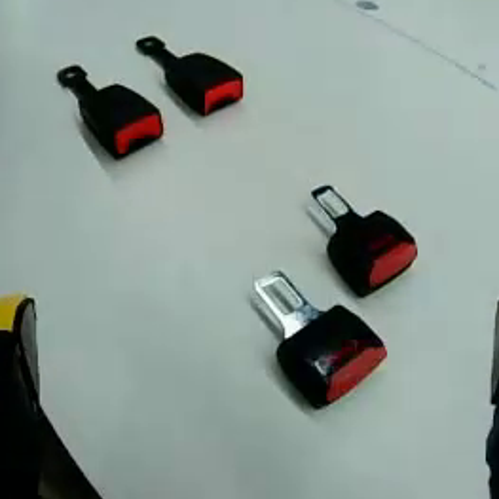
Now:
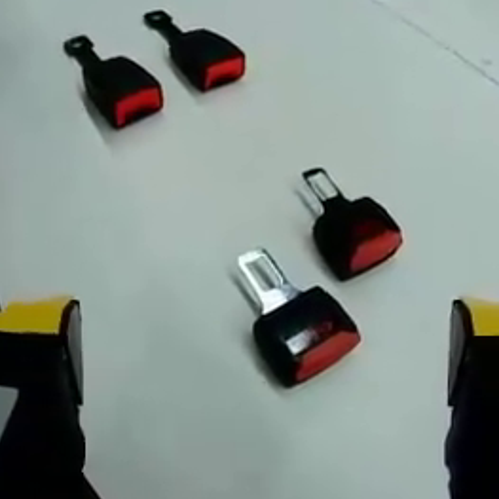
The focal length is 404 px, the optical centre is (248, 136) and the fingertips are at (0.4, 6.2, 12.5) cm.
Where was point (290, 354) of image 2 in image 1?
[319, 376]
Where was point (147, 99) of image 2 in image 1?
[146, 127]
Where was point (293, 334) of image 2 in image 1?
[319, 355]
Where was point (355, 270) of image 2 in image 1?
[374, 285]
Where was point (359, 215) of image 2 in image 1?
[373, 230]
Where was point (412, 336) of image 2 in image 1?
[438, 346]
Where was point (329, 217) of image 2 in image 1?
[342, 234]
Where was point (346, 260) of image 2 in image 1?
[364, 276]
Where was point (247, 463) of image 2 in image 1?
[278, 483]
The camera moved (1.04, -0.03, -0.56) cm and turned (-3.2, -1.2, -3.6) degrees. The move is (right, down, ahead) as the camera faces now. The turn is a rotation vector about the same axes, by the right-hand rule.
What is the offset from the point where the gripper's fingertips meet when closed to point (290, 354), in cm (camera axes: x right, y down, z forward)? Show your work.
In image 1: (319, 376)
Lens distortion: too large to triangulate
Depth by eye ~ 19.8 cm
Right of the camera ~ 2.3 cm
Down from the camera ~ 12.0 cm
Offset = (right, down, depth) - fingertips = (2.3, 12.0, 19.8) - (0.4, 6.2, 12.5) = (1.9, 5.8, 7.3) cm
Would the fingertips close on that exact spot? no
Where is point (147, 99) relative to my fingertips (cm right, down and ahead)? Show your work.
In image 1: (146, 127)
Lens distortion: too large to triangulate
Depth by eye ~ 33.6 cm
Right of the camera ~ -8.6 cm
Down from the camera ~ -3.1 cm
Offset = (right, down, depth) - fingertips = (-8.6, -3.1, 33.6) - (0.4, 6.2, 12.5) = (-9.0, -9.3, 21.1) cm
Would the fingertips close on that exact spot? no
